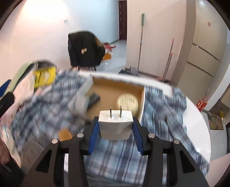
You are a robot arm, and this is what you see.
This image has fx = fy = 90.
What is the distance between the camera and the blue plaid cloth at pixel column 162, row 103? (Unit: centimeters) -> 30.9 cm.
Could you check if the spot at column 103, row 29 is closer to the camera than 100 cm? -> No.
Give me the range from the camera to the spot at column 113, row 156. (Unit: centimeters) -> 21.3 cm.
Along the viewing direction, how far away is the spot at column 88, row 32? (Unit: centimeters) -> 108.1 cm.
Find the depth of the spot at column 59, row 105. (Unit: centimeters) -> 33.6 cm.
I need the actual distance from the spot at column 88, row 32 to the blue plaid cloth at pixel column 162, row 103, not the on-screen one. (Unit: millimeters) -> 1414 mm.
